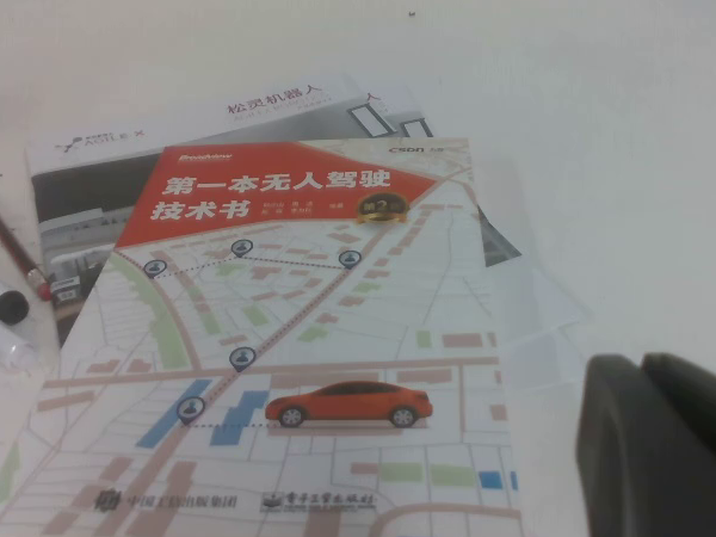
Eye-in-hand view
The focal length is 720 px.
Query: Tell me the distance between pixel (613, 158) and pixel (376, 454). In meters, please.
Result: 0.250 meters
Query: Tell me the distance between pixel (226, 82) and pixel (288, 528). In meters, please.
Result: 0.383 meters
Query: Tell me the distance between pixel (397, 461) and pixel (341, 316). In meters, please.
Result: 0.077 meters
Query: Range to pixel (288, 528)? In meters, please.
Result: 0.232 meters
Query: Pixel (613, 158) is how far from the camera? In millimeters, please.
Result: 416 millimeters
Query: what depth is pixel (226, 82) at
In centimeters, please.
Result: 53.5 centimeters
